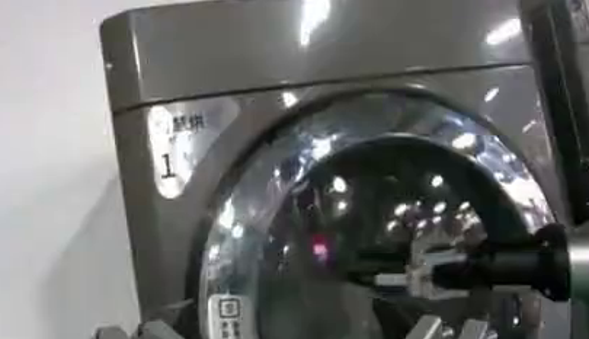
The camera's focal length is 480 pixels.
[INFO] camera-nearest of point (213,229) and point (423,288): point (423,288)
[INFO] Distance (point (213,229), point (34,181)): 84.7 cm
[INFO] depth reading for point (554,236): 41.8 cm
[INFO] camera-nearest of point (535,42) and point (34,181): point (535,42)
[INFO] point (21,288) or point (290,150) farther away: point (21,288)
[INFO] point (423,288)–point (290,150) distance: 26.6 cm
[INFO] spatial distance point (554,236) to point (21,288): 119.6 cm
